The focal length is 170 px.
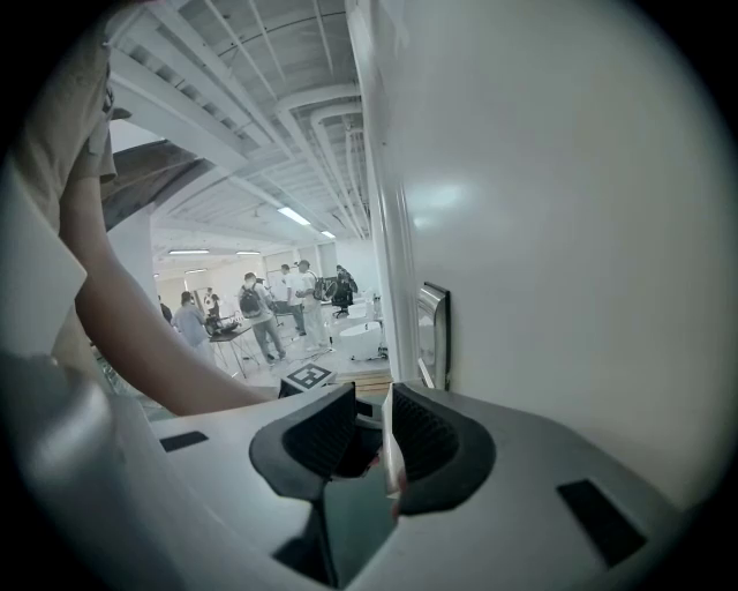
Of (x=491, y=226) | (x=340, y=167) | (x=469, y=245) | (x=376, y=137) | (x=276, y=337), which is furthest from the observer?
(x=276, y=337)

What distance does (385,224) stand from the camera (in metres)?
0.313

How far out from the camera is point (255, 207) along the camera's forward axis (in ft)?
7.859

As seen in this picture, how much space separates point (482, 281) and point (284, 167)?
2.530 meters

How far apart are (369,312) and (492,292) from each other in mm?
3627

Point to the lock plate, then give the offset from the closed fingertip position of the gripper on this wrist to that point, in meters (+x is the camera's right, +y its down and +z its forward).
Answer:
(434, 336), offset (0.066, -0.018, 0.053)

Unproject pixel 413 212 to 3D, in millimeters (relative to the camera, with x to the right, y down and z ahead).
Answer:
(52, -112, 206)

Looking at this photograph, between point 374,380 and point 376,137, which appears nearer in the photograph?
point 376,137

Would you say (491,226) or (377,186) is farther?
(377,186)

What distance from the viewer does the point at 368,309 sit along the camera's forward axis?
3713 millimetres

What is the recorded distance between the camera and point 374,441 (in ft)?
0.651

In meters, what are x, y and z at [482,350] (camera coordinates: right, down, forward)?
(0.068, 0.031, 0.095)

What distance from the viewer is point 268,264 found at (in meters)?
3.892

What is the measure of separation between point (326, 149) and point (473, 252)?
1693 mm

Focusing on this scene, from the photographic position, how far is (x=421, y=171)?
14.5 centimetres

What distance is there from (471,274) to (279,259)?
4629mm

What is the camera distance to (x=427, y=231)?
6.66 inches

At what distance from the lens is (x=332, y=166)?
4.767ft
